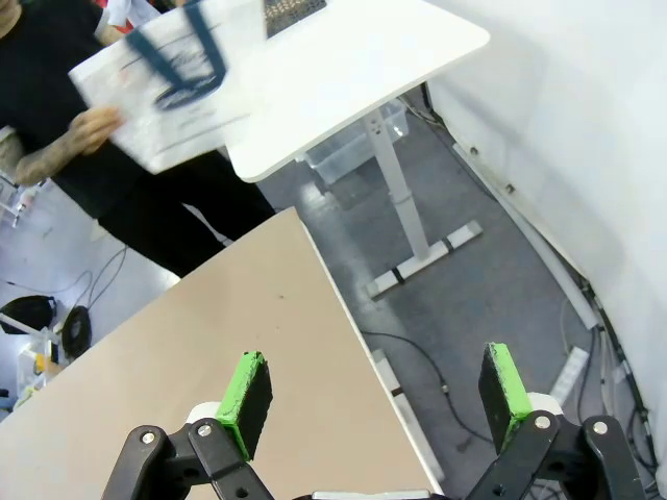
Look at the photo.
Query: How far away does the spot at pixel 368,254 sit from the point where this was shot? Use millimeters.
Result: 1744 mm.
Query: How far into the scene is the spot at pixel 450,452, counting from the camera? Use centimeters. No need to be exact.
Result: 122 cm.
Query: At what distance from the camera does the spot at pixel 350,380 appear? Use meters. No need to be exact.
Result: 0.42 m.
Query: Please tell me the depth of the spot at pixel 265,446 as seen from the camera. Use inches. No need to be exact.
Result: 17 in.
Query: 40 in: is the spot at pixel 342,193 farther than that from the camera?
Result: Yes.
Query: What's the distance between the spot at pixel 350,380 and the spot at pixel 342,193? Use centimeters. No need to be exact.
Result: 163 cm.
